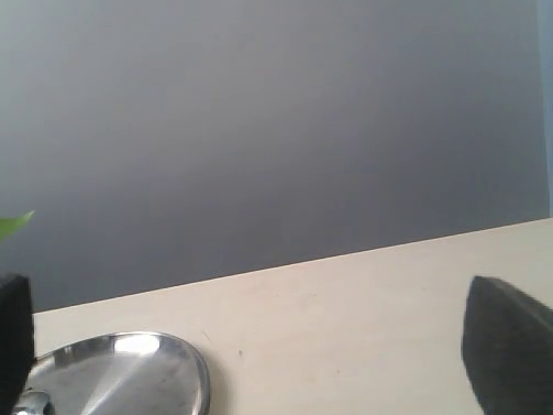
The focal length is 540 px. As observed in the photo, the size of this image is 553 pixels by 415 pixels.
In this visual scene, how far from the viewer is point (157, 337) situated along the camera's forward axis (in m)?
0.590

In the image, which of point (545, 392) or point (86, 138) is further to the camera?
point (86, 138)

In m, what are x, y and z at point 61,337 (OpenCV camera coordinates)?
(-0.263, 0.158, 0.668)

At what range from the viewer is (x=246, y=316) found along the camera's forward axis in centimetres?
62.3

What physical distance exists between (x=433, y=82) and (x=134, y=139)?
52.3cm

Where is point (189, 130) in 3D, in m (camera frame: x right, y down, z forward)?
(-0.152, -0.135, 0.936)

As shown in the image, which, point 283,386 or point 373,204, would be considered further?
point 373,204

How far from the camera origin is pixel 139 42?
0.887 meters

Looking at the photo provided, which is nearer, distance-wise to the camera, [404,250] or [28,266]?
[404,250]

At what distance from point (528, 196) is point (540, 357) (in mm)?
977

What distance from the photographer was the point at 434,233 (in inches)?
39.57

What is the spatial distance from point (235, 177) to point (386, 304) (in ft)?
1.463

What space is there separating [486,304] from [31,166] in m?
0.973

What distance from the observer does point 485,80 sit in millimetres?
920

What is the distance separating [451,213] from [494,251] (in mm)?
348

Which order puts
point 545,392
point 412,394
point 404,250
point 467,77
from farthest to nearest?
point 467,77, point 404,250, point 412,394, point 545,392

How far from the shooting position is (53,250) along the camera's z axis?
39.65 inches

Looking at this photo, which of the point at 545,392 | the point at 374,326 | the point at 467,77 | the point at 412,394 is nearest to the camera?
the point at 545,392

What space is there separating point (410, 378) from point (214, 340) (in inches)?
8.33

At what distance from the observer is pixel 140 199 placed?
977 mm

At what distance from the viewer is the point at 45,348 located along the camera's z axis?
65.0 centimetres

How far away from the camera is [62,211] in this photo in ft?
3.225

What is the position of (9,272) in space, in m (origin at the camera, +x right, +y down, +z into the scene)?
(-0.504, 0.122, 1.021)
